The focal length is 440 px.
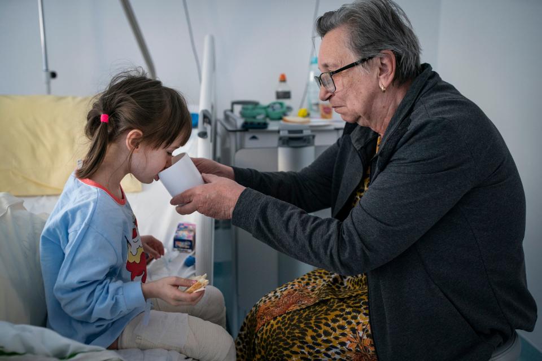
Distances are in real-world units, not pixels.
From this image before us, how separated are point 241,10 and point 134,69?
56.7 inches

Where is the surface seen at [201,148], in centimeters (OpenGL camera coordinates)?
(-22, 10, -142)

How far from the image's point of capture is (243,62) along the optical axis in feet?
8.15

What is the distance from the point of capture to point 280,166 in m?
1.83

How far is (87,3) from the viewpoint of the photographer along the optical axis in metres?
2.21

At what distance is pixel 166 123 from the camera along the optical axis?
1.01 metres

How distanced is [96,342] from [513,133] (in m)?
1.57

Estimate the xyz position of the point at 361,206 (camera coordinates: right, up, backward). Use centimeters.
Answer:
(19, -6, -95)

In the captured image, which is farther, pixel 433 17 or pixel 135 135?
pixel 433 17

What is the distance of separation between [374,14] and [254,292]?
1.31 metres

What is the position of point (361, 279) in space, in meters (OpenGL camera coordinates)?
(0.24, -0.27, -1.19)

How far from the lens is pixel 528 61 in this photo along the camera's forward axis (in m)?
1.58

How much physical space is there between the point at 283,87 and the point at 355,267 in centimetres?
170

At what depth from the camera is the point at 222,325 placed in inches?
48.5

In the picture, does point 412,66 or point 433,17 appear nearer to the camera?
point 412,66

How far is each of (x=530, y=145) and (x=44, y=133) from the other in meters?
1.85

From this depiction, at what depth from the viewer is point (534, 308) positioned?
3.47 ft

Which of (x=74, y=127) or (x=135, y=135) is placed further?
(x=74, y=127)

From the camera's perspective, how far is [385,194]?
2.99ft

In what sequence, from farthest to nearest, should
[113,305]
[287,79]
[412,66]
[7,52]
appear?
[287,79] → [7,52] → [412,66] → [113,305]

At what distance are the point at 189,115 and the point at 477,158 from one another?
0.66m

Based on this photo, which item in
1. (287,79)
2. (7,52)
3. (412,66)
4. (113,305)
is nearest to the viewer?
(113,305)

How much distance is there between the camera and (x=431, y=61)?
2.55 meters
